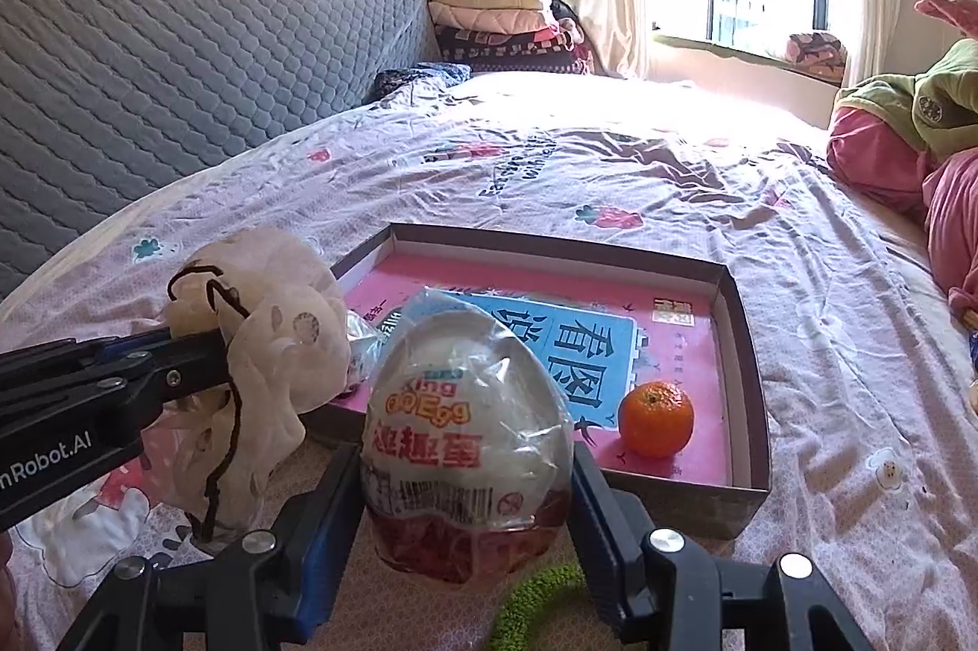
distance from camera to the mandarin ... 20.1 cm
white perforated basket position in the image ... White perforated basket not found
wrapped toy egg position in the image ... 469,416
